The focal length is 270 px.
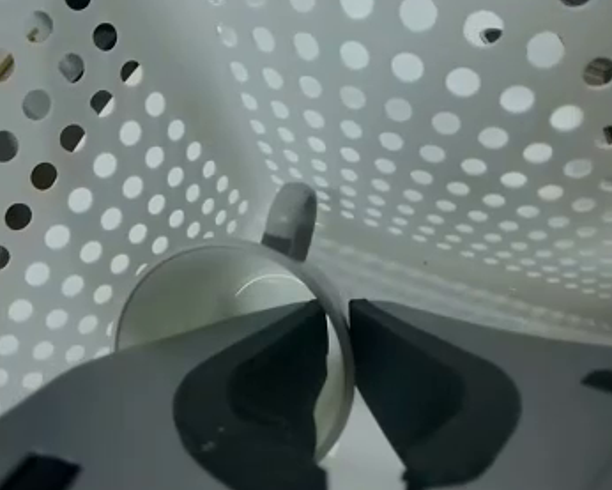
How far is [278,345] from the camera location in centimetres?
9.3

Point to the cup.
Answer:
[225, 282]

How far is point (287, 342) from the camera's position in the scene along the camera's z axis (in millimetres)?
96

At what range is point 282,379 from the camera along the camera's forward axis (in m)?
0.10

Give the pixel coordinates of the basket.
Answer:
(466,114)

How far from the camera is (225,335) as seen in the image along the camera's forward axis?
0.09 metres
